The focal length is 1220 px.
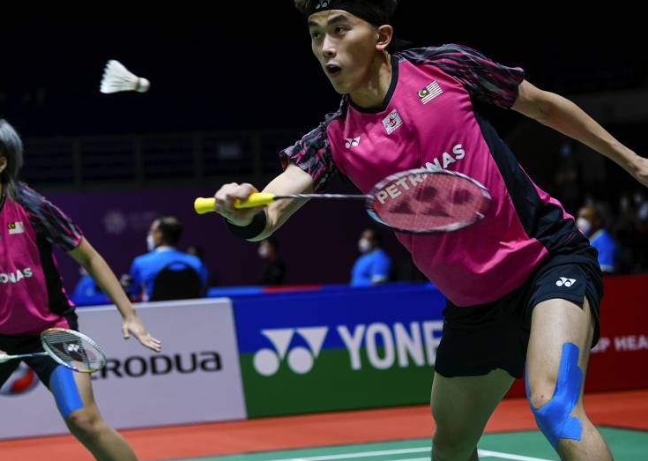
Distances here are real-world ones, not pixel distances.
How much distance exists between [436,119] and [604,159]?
17.5 metres

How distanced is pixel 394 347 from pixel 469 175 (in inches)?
260

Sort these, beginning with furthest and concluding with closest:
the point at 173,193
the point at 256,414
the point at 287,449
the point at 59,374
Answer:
the point at 173,193 > the point at 256,414 > the point at 287,449 > the point at 59,374

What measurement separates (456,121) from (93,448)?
2.40 meters

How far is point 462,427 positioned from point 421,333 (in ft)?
20.6

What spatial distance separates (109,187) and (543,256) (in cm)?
1563

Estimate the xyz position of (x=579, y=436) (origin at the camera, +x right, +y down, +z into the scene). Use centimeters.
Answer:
(67, 54, 322)

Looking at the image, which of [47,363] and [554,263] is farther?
[47,363]

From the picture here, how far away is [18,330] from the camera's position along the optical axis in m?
5.24

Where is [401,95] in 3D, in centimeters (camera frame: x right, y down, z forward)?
(23, -40, 366)

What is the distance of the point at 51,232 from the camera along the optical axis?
5242 mm

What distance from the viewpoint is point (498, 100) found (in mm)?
3682

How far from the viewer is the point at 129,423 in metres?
9.27

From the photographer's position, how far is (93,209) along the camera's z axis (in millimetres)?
18170

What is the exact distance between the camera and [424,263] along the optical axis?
12.2ft

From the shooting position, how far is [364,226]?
19.8 metres

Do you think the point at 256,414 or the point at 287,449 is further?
the point at 256,414

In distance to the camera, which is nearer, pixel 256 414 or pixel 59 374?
pixel 59 374

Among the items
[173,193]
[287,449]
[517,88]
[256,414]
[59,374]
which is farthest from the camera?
[173,193]

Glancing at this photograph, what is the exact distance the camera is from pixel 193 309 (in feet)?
31.4

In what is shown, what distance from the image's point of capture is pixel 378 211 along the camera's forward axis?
3.50m

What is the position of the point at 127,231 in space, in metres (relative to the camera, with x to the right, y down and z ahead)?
(-2.98, 0.01, 18.37)

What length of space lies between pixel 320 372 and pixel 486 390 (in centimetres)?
614
